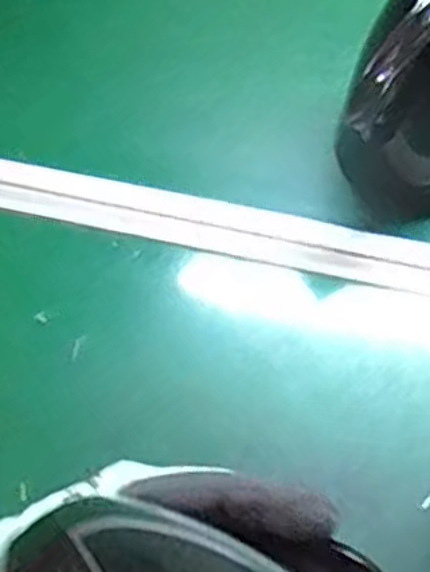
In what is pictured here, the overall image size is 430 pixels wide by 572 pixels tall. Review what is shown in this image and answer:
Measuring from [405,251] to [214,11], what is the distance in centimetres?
31.3

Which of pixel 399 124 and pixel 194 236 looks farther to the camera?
pixel 194 236

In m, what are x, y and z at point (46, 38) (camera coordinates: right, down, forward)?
(-0.149, -0.219, 0.710)

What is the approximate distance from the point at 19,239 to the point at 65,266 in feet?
0.144

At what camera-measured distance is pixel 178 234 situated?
25.16 inches

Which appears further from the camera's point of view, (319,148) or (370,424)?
(319,148)

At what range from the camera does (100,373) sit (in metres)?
0.589

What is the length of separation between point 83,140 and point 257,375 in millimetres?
250

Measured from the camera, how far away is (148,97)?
705 mm

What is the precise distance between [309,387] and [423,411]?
0.260 feet

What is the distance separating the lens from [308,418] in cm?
58.4

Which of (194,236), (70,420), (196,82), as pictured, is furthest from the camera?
(196,82)

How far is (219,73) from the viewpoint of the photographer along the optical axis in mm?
726

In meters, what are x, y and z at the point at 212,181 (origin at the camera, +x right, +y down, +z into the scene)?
(-0.002, -0.085, 0.671)

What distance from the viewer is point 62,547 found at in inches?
12.76

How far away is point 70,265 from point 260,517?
32.2 centimetres

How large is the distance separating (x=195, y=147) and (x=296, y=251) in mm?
132

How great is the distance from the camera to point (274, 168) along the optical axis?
2.216 ft

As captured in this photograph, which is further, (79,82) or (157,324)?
(79,82)

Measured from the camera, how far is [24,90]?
68.9cm

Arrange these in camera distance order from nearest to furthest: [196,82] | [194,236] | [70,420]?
1. [70,420]
2. [194,236]
3. [196,82]

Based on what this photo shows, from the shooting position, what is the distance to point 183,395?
1.930 feet

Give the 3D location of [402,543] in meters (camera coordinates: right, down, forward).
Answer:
(0.120, 0.163, 0.552)
